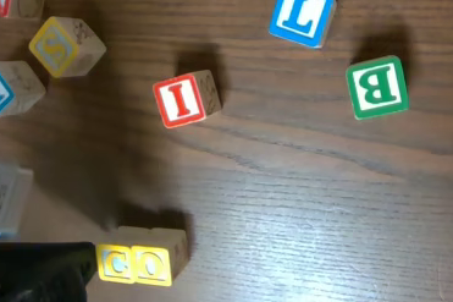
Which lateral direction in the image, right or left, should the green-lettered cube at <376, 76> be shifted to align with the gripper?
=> Left.
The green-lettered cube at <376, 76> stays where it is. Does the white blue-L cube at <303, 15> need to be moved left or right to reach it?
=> Right.
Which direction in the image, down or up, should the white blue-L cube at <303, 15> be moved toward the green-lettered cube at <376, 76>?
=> Down.
